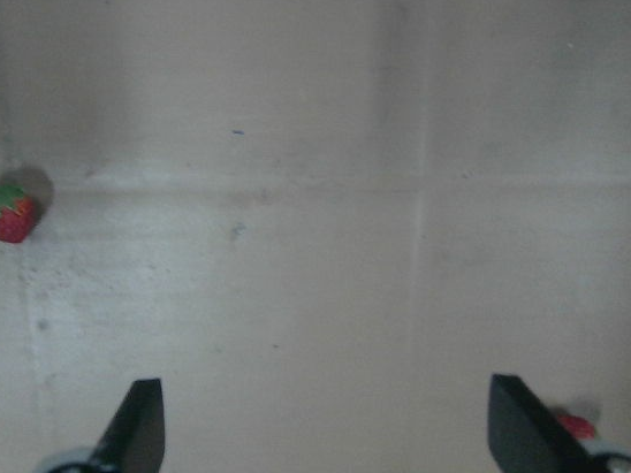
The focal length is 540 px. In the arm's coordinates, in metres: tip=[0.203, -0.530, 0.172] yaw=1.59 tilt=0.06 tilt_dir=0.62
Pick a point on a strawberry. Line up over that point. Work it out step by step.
Strawberry: pixel (2, 211)
Where the gripper would land: (295, 248)
Gap right in the image ≈ -0.168 m
Gap up in the image ≈ 0.032 m
Image right, in the arm's axes = (cos(yaw), sin(yaw)) = (cos(1.59), sin(1.59)) = (-0.019, 1.000)
Image up, in the arm's axes = (-sin(yaw), cos(yaw)) = (-1.000, -0.019)
Move = gap right · image right + gap up · image up = -0.168 · (-0.019, 1.000) + 0.032 · (-1.000, -0.019) = (-0.029, -0.169) m
New position = tip + move = (0.203, -0.530) + (-0.029, -0.169) = (0.174, -0.699) m
Distance to move = √((-0.029)² + (-0.169)²) = 0.171 m
Lined up before moving (within 0.02 m)? 0.171 ≥ 0.02, so no
